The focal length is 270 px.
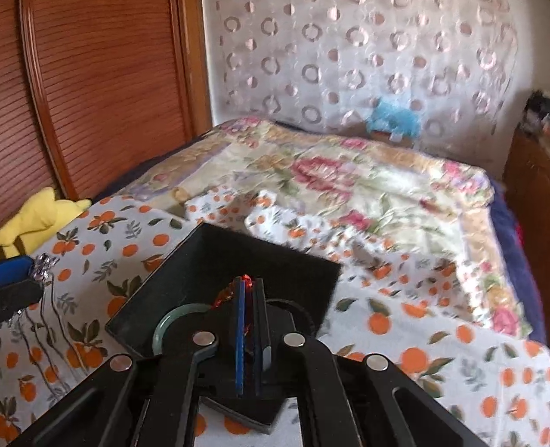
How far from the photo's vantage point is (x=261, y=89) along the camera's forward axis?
1.89 metres

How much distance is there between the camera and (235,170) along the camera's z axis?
1000 millimetres

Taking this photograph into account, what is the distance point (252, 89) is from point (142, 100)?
121.3 centimetres

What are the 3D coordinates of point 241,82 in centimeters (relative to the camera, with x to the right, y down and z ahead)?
(-24.4, -112.8, 189.7)

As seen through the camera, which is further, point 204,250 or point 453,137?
point 453,137

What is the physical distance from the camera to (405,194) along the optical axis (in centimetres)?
88.4

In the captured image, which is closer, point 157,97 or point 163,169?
point 163,169

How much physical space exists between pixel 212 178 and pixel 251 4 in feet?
5.11

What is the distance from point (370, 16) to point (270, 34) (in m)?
0.74

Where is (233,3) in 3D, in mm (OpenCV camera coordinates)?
(-262, -1672, 1479)

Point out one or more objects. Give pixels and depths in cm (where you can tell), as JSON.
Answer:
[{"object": "green bangle", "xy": [171, 318]}, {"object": "black box", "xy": [181, 275], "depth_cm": 21.4}]

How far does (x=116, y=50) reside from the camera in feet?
2.26

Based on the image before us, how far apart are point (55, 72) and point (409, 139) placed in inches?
73.28

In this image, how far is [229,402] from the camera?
151 millimetres

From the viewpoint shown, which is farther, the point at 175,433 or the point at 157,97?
the point at 157,97

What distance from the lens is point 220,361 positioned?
0.07 meters

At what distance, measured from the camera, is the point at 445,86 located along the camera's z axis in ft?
4.39

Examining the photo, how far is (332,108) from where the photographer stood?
178.4 centimetres
